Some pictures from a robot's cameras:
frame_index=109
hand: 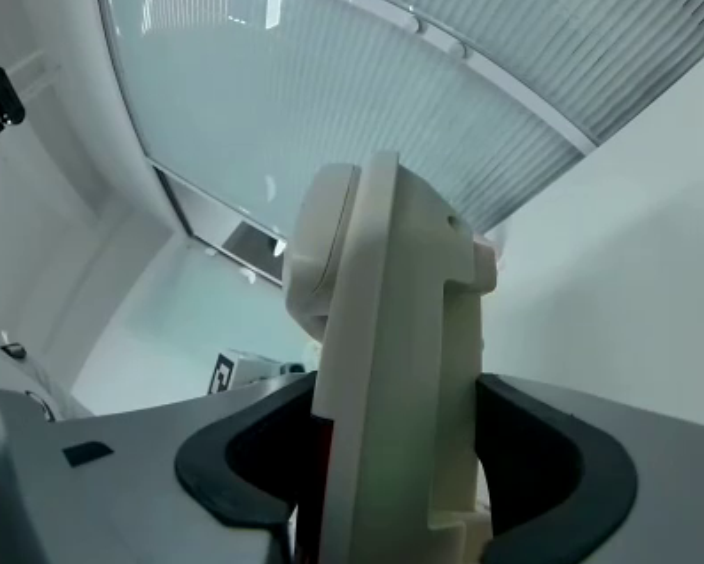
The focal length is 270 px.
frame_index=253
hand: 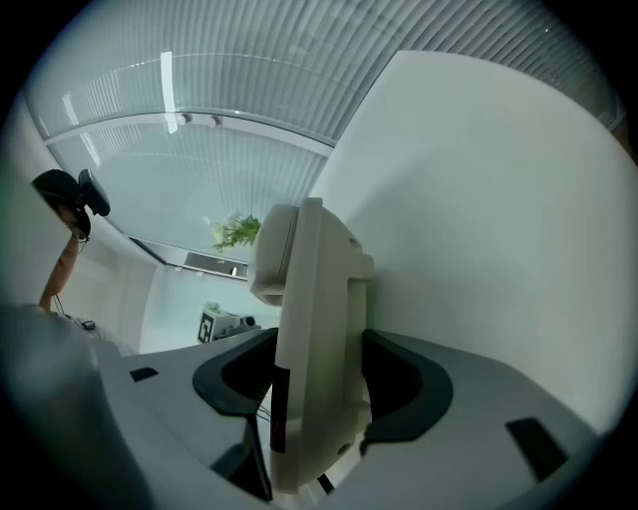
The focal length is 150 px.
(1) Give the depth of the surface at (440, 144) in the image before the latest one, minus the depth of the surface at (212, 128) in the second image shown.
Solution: 25.1 cm
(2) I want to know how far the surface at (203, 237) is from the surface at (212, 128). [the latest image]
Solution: 73.6 cm
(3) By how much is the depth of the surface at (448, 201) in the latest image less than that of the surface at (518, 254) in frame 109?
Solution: 38.6 cm
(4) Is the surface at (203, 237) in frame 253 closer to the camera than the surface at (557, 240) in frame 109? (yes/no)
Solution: no
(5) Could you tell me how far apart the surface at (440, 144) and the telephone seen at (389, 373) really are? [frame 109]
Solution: 62.2 cm
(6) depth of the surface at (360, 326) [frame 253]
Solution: 8.8 cm
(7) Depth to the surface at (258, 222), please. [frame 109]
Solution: 125.5 cm
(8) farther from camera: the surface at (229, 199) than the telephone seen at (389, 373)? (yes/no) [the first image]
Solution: yes
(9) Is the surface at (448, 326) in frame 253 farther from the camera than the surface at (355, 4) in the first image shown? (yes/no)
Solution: no
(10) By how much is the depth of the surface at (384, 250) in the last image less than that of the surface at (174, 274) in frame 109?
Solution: 177.2 cm
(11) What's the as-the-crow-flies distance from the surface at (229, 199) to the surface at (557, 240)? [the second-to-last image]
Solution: 127.3 cm
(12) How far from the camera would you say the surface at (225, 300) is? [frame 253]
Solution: 171.1 cm
